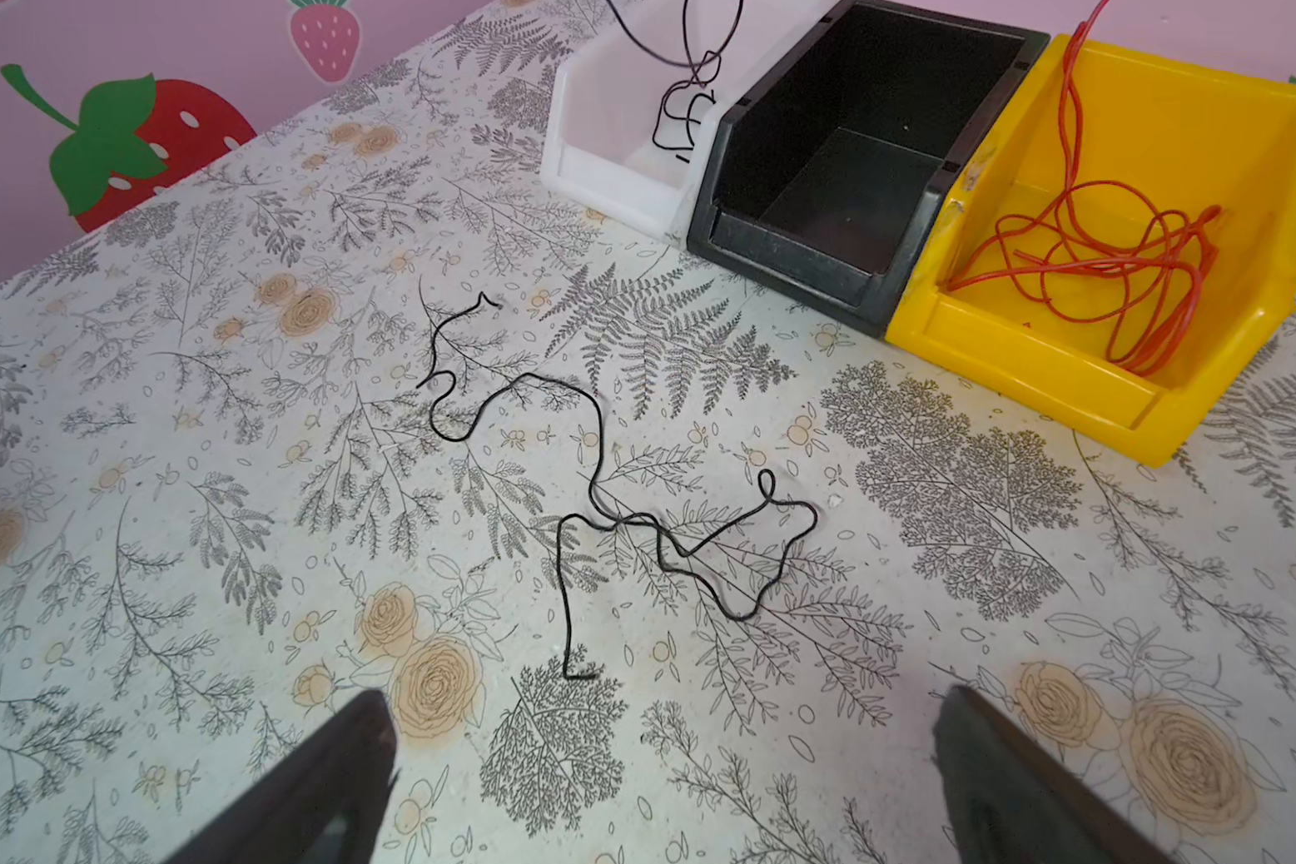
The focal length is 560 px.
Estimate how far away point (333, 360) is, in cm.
35.3
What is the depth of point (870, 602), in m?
0.239
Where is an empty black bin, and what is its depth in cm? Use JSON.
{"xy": [791, 262], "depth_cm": 29.5}
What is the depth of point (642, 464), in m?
0.288
